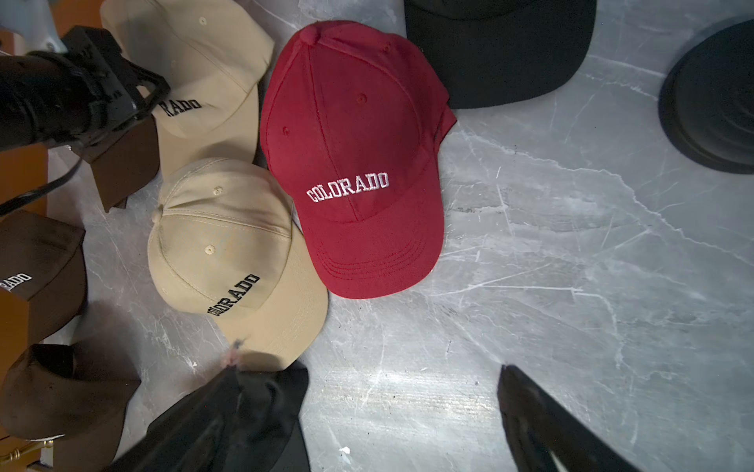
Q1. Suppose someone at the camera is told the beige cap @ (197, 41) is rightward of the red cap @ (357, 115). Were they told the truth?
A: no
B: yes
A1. A

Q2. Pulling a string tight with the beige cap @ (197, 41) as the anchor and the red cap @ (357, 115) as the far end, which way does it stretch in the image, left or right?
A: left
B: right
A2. B

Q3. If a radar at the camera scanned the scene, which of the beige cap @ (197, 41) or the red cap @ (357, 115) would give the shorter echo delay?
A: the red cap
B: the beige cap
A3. A

